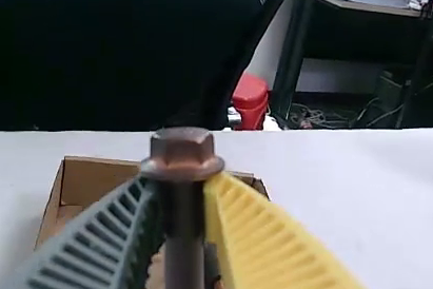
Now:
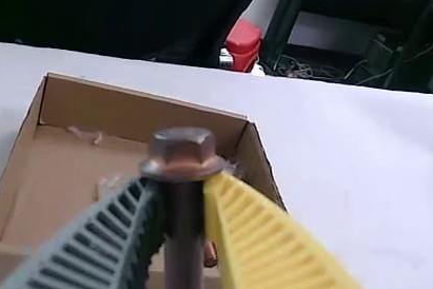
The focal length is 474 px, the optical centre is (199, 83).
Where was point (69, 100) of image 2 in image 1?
[85, 179]
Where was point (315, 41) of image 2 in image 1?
[323, 86]
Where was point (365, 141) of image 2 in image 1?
[374, 183]
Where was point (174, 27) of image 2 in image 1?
[180, 93]
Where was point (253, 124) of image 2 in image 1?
[260, 181]
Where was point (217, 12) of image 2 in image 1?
[219, 73]
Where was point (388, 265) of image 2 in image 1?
out of view
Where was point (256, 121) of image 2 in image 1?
[266, 176]
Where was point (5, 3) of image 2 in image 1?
[20, 91]
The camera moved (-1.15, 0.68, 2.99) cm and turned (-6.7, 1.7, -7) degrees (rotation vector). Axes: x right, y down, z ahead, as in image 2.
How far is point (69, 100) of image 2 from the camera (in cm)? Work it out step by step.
In image 1: (85, 179)
Lens distortion: small
Without the rotation = (85, 179) rotated by (6.7, -1.7, 7) degrees = (64, 108)
Parallax in y = 108 − 100 = 8 px, too small to triangulate
Depth by eye ≈ 35.7 cm
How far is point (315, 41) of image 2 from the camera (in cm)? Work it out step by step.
In image 1: (323, 86)
Lens distortion: small
Without the rotation = (323, 86) rotated by (6.7, -1.7, 7) degrees = (311, 45)
Parallax in x = 311 − 315 = -4 px, too small to triangulate
Depth by eye ≈ 222.1 cm
